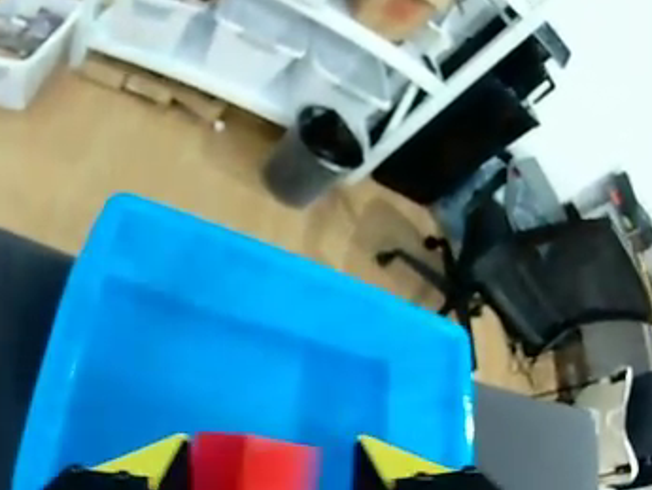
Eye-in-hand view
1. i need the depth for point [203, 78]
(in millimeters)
1155 millimeters
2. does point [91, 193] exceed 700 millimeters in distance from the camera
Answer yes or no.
yes
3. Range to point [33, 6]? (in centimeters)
90.2 centimeters
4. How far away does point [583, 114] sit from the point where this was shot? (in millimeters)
1645 millimeters
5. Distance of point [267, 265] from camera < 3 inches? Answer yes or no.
no
